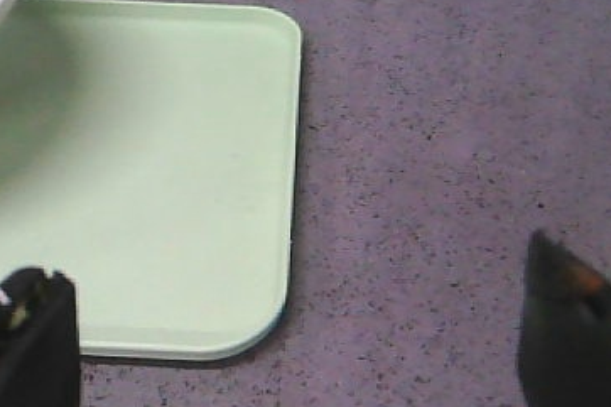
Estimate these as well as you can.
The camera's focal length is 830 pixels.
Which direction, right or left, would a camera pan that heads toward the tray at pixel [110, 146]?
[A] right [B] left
[B] left
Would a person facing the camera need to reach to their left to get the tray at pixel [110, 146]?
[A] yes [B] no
[B] no
